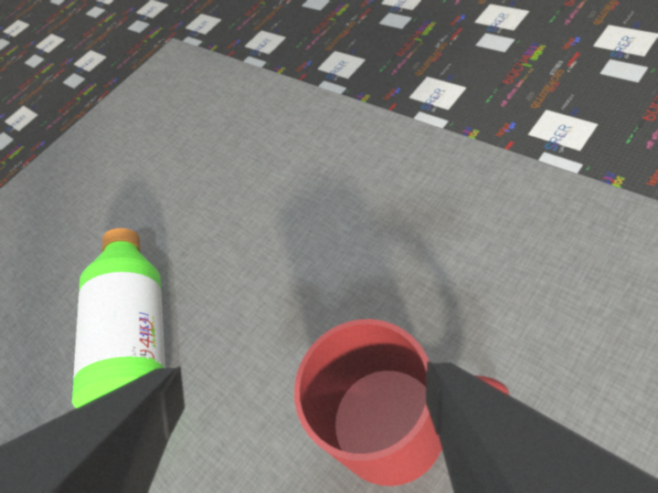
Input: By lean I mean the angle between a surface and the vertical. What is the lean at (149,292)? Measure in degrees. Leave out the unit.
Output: 15
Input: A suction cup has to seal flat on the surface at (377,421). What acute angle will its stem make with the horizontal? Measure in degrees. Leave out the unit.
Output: 90
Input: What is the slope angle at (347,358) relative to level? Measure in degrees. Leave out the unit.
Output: 90
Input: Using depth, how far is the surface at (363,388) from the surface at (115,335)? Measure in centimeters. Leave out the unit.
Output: 17.2
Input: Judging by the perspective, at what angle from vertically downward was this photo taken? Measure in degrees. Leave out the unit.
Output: 37
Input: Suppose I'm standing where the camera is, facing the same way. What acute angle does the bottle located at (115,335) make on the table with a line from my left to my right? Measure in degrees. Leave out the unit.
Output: 75
